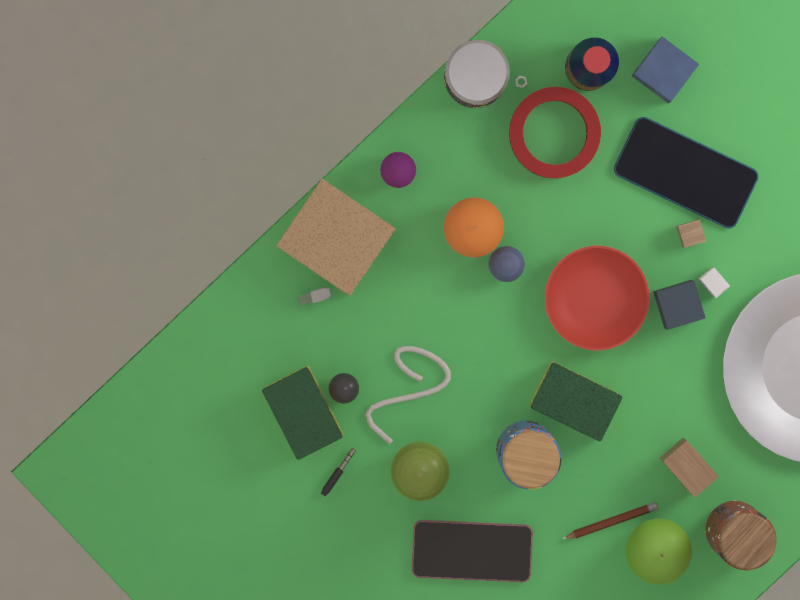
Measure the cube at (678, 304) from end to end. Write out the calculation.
Physical size ~ 4.9 cm
Opposite edges: (659, 310), (699, 298)
Size in the image = sqrt((699 - 659)**2 + (310 - 298)**2) = 42 px
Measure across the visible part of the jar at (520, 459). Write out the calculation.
Physical size ~ 6.8 cm
Opposite edges: (503, 471), (553, 438)
Size in the image = sqrt((553 - 503)**2 + (471 - 438)**2) = 60 px
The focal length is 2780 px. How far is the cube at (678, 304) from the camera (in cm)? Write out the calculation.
Depth = focal length * physical size / size in the image = 2780 * 4.9 / 42 = 324.3 cm
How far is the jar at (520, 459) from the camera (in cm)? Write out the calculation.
Depth = focal length * physical size / size in the image = 2780 * 6.8 / 60 = 315.1 cm
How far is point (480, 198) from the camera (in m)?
3.262
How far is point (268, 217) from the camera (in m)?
4.236
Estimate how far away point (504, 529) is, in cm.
330.2
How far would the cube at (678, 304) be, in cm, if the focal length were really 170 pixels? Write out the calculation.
Depth = focal length * physical size / size in the image = 170 * 4.9 / 42 = 19.8 cm
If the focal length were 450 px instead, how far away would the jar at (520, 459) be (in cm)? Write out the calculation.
Depth = focal length * physical size / size in the image = 450 * 6.8 / 60 = 51.0 cm
